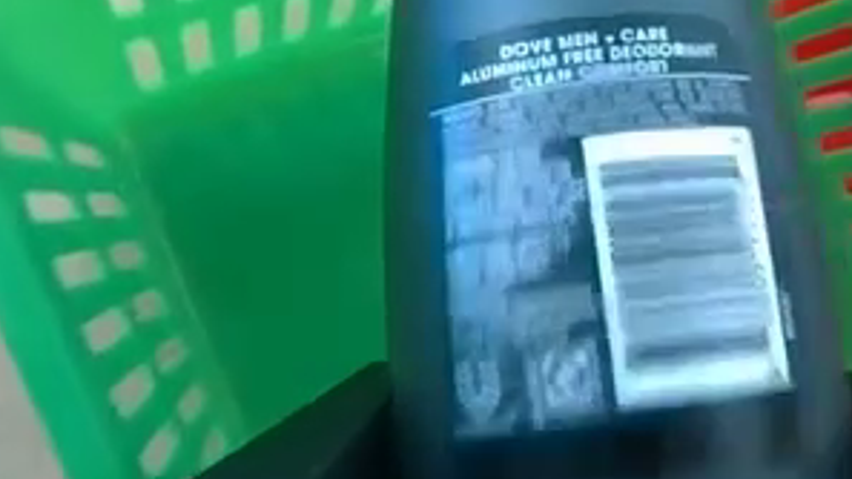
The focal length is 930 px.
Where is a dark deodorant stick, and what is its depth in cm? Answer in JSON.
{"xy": [609, 207], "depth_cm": 7.5}
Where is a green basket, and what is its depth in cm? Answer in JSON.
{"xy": [153, 150], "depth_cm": 13.5}
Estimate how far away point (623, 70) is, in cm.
7.7
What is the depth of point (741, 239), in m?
0.08
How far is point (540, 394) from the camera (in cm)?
7.4
